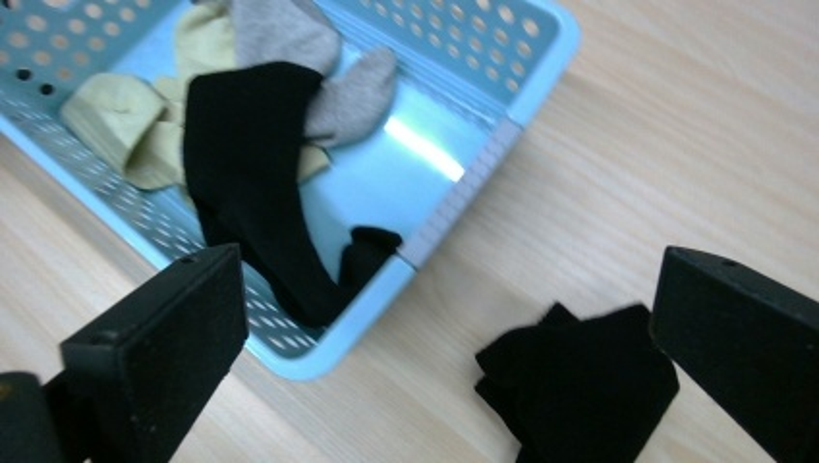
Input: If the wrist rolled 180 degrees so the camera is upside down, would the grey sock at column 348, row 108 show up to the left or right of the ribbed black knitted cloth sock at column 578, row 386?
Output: right
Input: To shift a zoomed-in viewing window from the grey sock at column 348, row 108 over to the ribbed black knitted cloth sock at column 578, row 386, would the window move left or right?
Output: right
